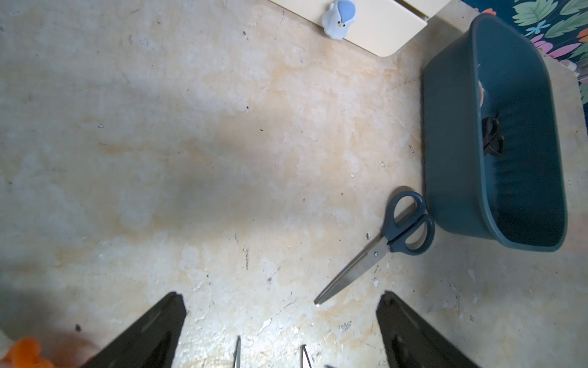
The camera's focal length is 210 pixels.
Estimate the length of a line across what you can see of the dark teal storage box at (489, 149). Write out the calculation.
True span ≈ 21.7 cm
Edges: (475, 18), (500, 243)
Span in the image = √((500 - 475)² + (243 - 18)²) = 226 px
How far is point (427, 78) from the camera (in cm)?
25.9
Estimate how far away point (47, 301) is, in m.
0.127
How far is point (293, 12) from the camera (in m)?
0.215
